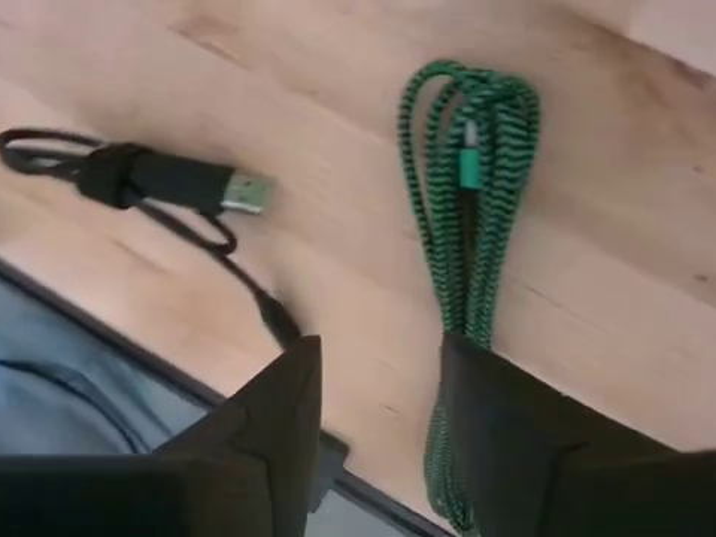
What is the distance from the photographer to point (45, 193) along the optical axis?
0.20 meters

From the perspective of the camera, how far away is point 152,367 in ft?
0.78

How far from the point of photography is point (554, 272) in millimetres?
138

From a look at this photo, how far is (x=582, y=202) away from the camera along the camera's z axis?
0.415 feet

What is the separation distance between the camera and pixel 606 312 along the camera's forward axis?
0.14 m

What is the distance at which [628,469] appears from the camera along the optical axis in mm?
50

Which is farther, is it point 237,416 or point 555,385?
point 555,385

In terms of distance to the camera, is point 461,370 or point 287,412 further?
point 461,370

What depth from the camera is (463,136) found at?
0.12 m

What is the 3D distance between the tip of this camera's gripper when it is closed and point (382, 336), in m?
0.06

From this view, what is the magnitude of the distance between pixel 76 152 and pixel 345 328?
0.12 m

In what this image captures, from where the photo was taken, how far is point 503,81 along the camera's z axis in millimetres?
114

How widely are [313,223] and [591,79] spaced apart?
87 mm

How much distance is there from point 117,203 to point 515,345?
0.14 metres

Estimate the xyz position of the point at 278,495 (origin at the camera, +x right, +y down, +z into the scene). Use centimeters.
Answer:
(-1.0, 2.9, 6.1)

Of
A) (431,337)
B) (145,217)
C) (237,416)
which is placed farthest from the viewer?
(145,217)

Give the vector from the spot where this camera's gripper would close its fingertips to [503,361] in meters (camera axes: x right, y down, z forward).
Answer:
(0.020, -0.002, -0.018)

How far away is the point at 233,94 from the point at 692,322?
145 mm

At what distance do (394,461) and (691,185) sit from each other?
149mm

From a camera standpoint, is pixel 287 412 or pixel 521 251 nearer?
pixel 287 412

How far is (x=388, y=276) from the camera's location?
6.27 inches

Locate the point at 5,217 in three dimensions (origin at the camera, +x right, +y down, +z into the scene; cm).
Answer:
(-16.5, -2.4, 21.9)

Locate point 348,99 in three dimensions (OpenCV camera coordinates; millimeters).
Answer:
(-3, -47, 134)

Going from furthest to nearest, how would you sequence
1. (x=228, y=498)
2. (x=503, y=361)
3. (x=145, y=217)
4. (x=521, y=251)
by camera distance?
(x=145, y=217) > (x=521, y=251) > (x=503, y=361) > (x=228, y=498)

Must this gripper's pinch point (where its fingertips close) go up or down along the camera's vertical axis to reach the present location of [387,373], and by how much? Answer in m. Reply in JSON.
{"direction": "down", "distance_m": 0.020}

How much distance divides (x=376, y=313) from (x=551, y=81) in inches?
3.51

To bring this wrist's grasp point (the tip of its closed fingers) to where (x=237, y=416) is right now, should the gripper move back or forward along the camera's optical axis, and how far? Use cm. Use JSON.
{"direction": "back", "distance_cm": 4.3}
